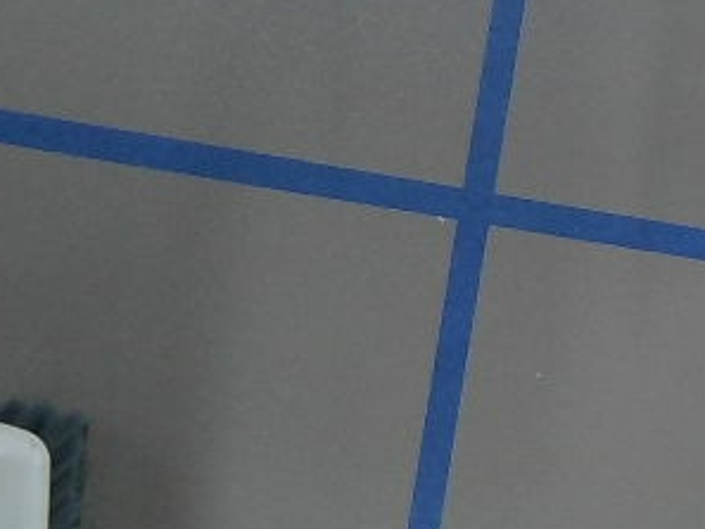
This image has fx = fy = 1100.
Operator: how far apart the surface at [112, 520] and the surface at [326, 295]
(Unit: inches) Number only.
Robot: 3.6
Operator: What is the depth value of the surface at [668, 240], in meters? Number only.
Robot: 0.338
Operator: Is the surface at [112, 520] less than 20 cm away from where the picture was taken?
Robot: No.
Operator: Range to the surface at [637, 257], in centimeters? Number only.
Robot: 33.8
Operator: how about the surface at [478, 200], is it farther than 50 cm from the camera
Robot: No.
